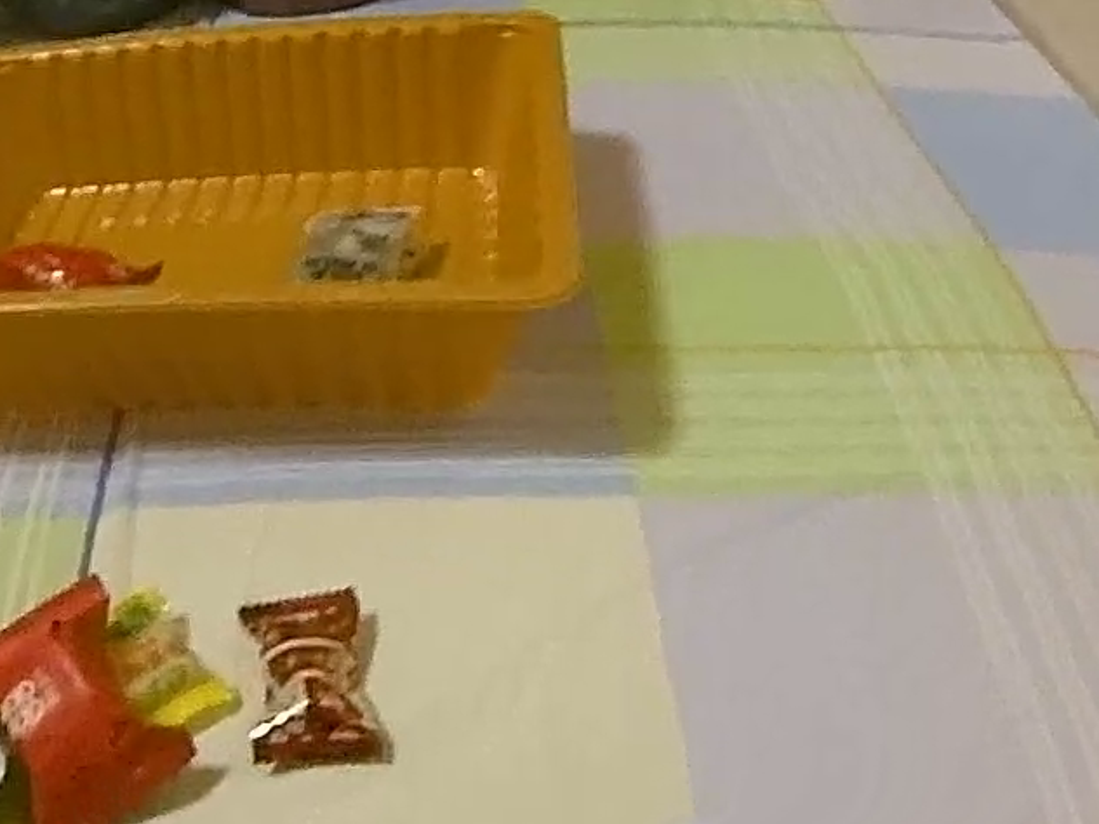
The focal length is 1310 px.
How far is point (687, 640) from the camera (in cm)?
36.6
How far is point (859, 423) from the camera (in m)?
0.426
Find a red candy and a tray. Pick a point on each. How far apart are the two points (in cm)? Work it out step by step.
Red candy: at (42, 677), depth ≈ 33.1 cm
Tray: at (197, 150), depth ≈ 55.6 cm
Offset across the image ≈ 21.0 cm
Depth offset = 55.6 − 33.1 = 22.5 cm
Distance = √(offset across the image² + depth offset²) = √(21.0² + 22.5²) = 30.8 cm
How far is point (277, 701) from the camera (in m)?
0.349
